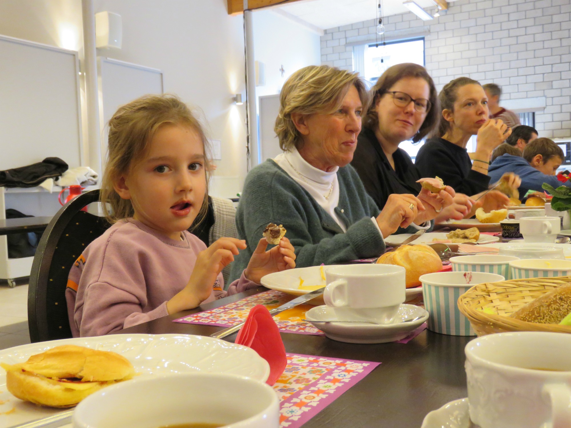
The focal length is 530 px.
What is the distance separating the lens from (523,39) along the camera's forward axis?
889 cm

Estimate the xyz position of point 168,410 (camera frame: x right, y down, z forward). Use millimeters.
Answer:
(-73, 123, 331)

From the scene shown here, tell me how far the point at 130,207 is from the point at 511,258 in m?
0.96

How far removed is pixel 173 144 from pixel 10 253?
4.32m

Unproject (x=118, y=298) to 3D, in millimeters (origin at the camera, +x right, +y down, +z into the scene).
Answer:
(-320, 163, 1018)

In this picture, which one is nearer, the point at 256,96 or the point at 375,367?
the point at 375,367

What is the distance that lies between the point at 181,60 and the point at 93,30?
172cm

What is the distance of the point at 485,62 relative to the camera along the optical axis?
920 cm

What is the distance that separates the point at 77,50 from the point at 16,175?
1.71m

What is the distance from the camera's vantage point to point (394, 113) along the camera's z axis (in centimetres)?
271

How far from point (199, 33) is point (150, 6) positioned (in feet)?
3.29

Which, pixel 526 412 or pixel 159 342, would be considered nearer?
pixel 526 412

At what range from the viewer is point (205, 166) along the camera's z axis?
4.87ft

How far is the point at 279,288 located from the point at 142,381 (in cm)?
68

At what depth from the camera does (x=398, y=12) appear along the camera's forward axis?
10.0 meters

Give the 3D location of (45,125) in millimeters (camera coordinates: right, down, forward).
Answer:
(-2471, -906, 5441)

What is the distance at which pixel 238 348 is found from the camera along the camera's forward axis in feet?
1.76

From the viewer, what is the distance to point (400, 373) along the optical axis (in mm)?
581

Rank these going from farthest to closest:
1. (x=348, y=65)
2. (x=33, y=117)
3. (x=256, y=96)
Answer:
1. (x=348, y=65)
2. (x=256, y=96)
3. (x=33, y=117)

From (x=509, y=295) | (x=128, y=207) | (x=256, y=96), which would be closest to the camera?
(x=509, y=295)

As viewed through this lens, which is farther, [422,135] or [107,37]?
[107,37]

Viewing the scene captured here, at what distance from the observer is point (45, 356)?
50cm

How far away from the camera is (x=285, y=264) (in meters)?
1.28
